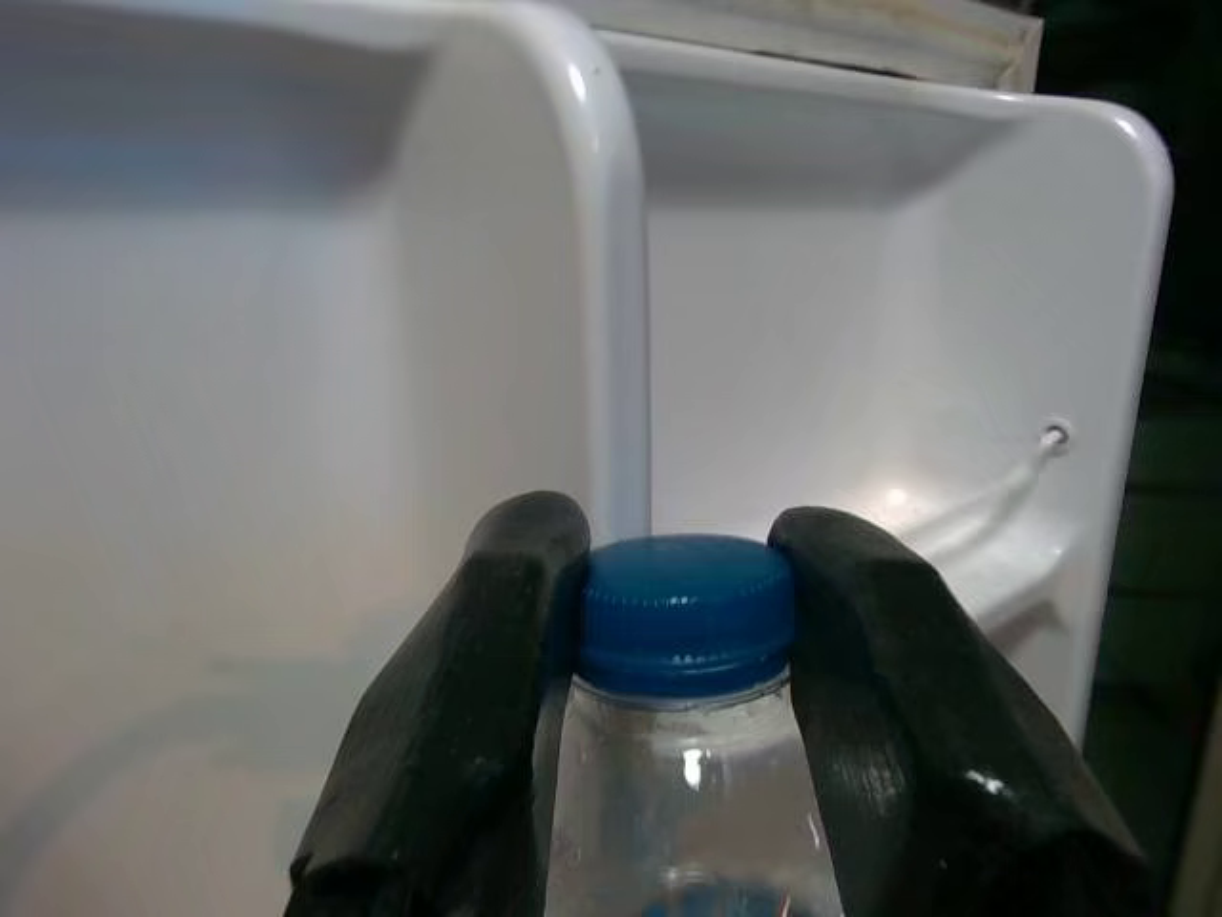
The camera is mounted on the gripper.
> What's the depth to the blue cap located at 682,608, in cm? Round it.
8 cm
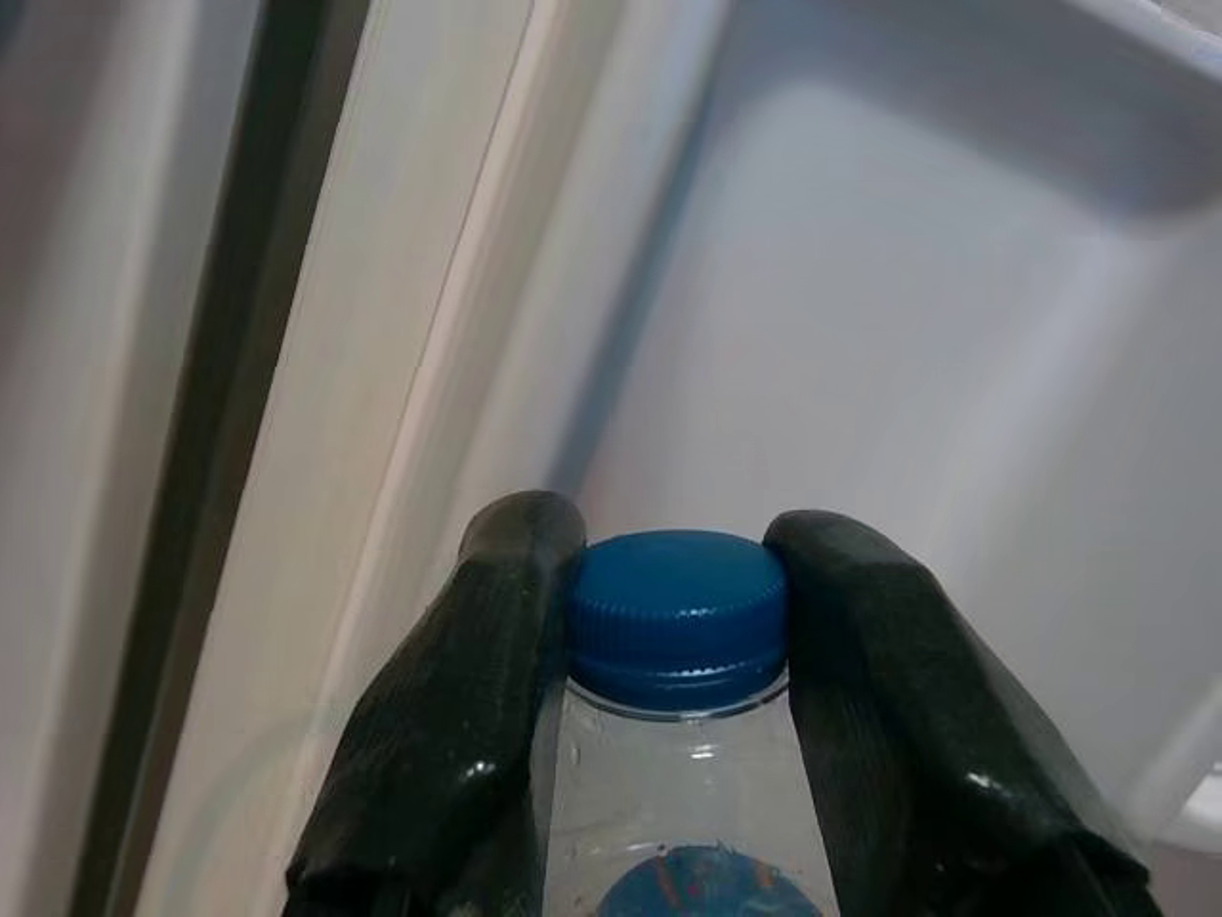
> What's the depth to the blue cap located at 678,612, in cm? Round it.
8 cm
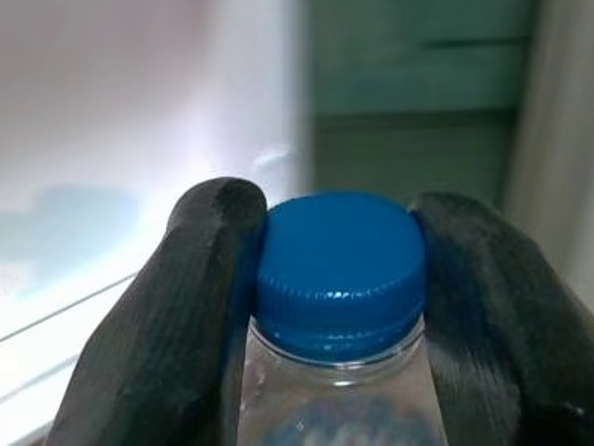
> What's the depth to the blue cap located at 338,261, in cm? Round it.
9 cm
